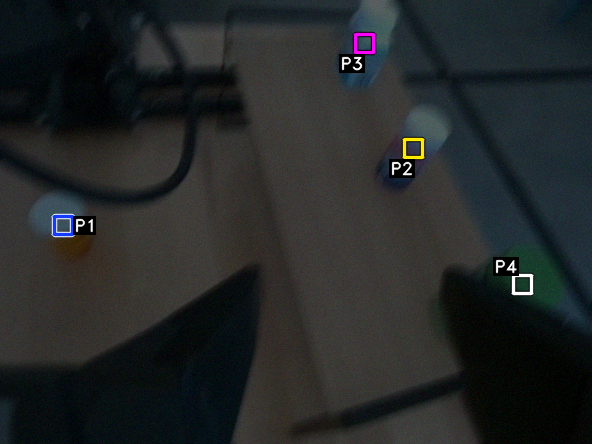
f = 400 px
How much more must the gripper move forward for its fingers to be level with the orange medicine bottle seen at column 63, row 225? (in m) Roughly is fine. around 0.25 m
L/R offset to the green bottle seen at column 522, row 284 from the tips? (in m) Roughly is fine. right by 0.12 m
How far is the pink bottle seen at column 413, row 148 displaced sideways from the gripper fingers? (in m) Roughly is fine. right by 0.08 m
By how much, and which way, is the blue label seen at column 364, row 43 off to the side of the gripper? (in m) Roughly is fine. right by 0.04 m
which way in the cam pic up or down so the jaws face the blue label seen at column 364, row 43 up
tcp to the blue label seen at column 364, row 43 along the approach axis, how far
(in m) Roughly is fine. around 0.35 m
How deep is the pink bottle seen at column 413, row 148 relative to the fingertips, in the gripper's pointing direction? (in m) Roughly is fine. around 0.25 m
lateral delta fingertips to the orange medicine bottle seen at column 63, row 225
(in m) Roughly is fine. left by 0.25 m
